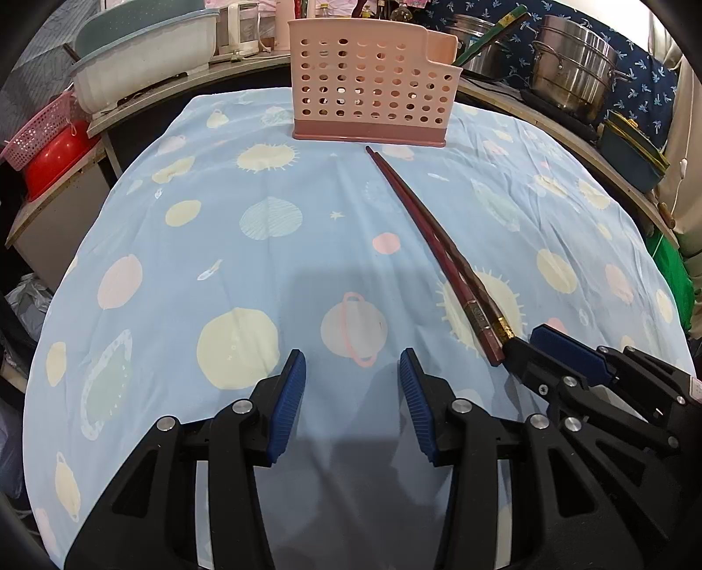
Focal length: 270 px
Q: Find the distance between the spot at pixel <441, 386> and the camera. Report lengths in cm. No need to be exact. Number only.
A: 9
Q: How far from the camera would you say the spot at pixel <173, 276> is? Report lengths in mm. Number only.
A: 151
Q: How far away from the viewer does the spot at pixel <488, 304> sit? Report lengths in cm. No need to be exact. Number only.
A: 15
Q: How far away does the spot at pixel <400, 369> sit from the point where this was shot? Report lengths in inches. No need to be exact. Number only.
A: 5
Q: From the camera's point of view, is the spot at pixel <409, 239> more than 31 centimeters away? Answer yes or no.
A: no
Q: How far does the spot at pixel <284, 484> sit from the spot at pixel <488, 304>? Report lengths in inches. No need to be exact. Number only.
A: 6
